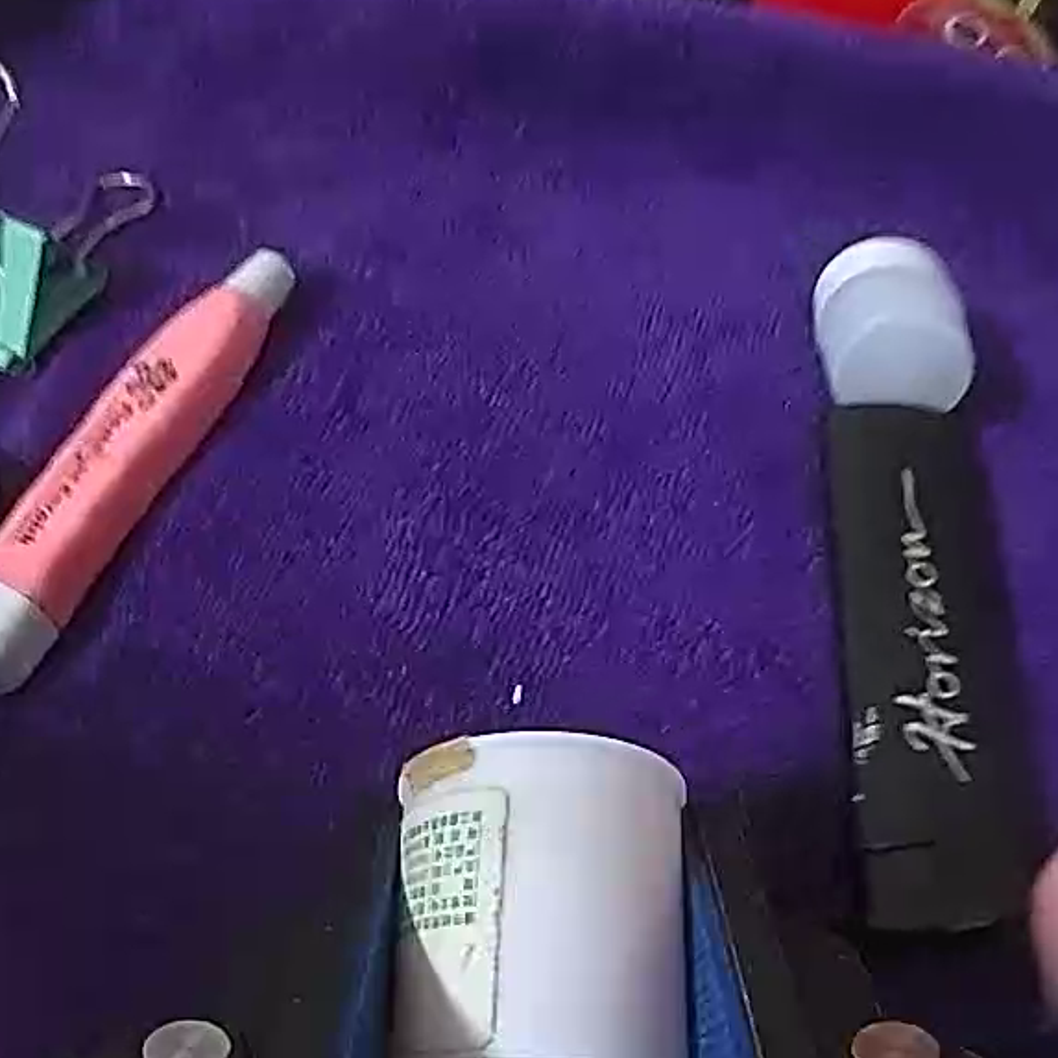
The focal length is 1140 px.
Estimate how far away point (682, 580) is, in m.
0.16
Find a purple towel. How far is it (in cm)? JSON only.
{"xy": [512, 477], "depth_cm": 17.2}
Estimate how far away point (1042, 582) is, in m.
0.15
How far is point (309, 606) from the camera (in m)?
0.16
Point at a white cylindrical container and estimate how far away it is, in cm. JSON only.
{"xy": [541, 977], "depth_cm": 9.4}
